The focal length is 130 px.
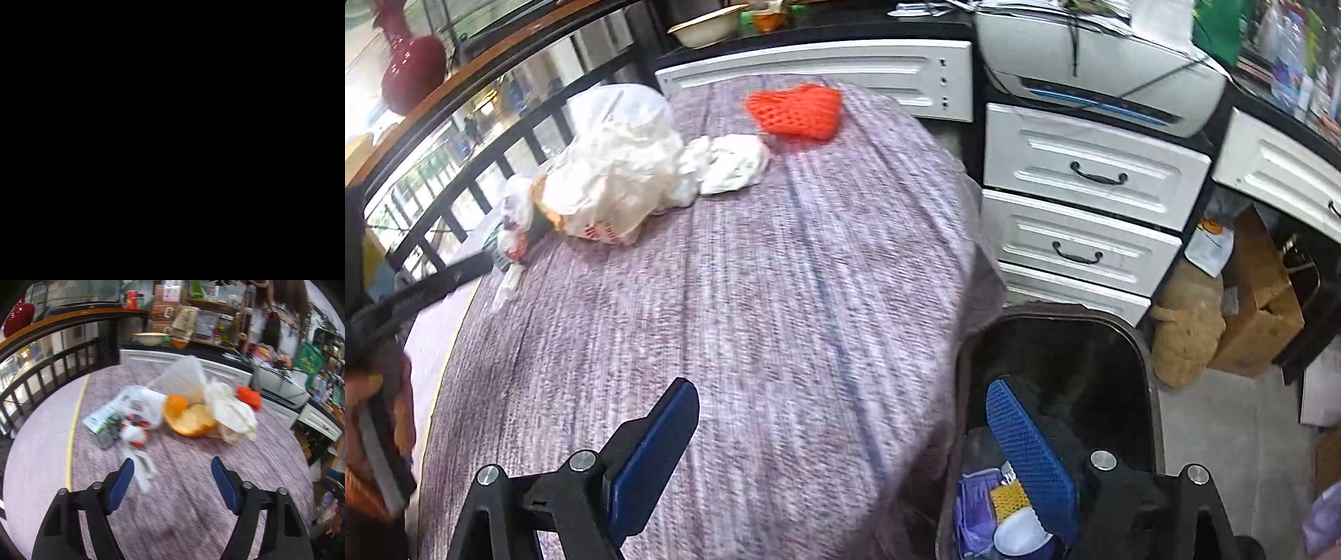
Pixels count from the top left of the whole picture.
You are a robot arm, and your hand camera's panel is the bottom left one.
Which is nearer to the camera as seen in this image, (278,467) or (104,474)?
(104,474)

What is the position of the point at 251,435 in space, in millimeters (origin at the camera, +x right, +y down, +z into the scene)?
(119, 17, 177)

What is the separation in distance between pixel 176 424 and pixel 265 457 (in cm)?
18.6

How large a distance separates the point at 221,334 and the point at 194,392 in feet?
2.570

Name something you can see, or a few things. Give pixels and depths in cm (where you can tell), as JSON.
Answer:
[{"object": "dark railing", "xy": [54, 366]}, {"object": "purple tablecloth", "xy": [183, 495], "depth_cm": 15.5}, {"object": "orange foam net", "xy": [248, 397]}]

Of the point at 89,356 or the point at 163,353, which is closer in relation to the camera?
the point at 163,353

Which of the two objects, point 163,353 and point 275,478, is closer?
point 275,478

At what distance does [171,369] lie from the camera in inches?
9.18

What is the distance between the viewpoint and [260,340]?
0.677 meters

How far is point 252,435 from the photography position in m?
0.177

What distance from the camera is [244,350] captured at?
752 millimetres

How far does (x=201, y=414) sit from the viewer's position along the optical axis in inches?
8.80

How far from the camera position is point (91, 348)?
39.22 inches

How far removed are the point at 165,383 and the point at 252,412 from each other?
167 mm

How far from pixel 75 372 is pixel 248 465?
1.420 m

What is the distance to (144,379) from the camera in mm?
382

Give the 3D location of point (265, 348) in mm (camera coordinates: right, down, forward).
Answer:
(576, -469, 570)

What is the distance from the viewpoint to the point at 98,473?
16.1cm
